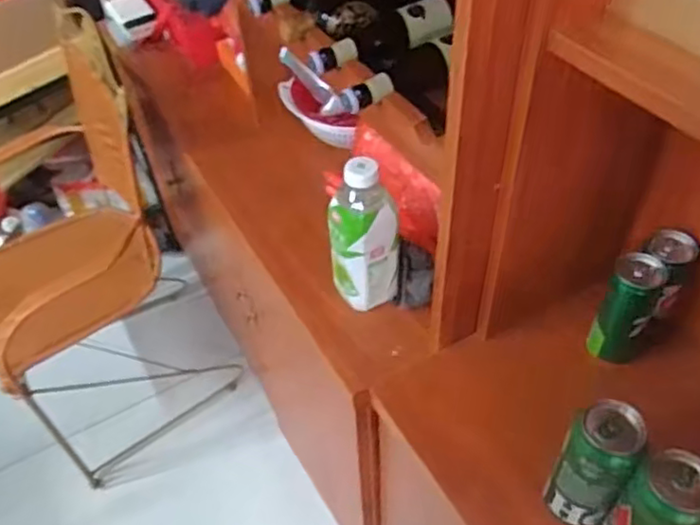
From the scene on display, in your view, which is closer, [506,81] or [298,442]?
[506,81]

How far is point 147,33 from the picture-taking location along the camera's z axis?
4.496ft

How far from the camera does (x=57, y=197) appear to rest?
185.7cm

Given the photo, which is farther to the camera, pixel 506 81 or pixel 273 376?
pixel 273 376

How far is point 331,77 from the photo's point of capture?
76.2 centimetres

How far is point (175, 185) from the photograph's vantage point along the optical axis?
1.470 meters

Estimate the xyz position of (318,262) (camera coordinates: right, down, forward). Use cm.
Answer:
(-4.7, 0.1, 94.5)

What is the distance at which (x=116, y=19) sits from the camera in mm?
1412

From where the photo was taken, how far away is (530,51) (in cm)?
56.0

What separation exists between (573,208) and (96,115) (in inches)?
41.95

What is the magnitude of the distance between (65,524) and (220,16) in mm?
1188

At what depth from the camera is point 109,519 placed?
58.21 inches

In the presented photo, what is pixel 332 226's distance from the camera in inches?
31.09

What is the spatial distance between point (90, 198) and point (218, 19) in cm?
79.1

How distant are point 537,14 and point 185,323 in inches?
59.80

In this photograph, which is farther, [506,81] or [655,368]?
[655,368]

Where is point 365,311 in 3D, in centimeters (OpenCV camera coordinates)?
(2.0, 6.8, 88.0)

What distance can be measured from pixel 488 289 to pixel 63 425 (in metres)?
1.221

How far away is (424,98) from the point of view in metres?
0.709

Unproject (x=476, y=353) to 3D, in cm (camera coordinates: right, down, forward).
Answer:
(16.1, 11.7, 82.0)

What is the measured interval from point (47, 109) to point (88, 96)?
0.483m

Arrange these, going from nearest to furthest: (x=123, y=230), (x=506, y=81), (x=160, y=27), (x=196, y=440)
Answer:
(x=506, y=81)
(x=123, y=230)
(x=160, y=27)
(x=196, y=440)

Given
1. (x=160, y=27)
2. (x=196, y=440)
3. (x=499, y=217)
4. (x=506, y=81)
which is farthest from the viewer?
(x=196, y=440)
